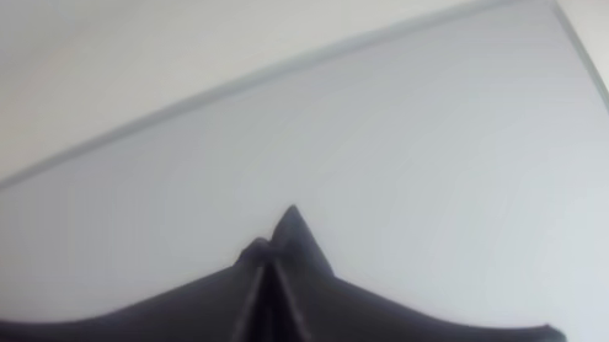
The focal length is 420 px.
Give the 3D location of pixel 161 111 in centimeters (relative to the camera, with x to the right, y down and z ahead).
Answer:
(-33.5, -14.0, 94.9)

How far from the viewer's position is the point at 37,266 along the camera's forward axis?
3.086 feet

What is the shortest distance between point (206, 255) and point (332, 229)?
26.5 centimetres

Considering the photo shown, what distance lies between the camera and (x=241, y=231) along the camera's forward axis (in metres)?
0.834

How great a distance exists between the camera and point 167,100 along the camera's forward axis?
955mm

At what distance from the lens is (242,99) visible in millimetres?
915

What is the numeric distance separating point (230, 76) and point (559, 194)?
29.04 inches

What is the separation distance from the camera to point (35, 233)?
97.0cm

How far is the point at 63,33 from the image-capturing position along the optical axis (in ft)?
3.642

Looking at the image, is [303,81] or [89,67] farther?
[89,67]

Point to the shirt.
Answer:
(299, 241)

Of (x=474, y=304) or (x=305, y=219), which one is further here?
(x=305, y=219)

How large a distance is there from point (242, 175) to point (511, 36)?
2.135ft

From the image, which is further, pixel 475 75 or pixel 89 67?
pixel 89 67

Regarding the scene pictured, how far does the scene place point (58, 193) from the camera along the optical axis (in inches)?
38.66

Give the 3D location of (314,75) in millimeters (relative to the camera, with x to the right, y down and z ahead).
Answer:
(22, -203, 887)

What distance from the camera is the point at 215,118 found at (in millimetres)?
918

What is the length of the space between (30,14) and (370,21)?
981 mm
